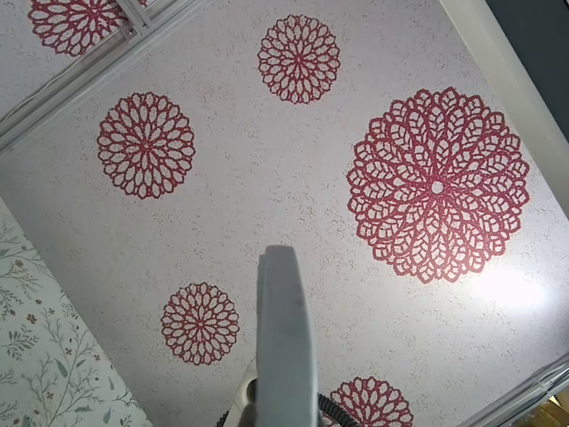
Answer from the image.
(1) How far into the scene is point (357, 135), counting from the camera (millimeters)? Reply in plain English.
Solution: In this image, the depth of point (357, 135) is roughly 710 mm.
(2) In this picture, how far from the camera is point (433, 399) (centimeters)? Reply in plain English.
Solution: The distance from the camera to point (433, 399) is 71.3 cm.
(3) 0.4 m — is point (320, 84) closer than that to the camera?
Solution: no
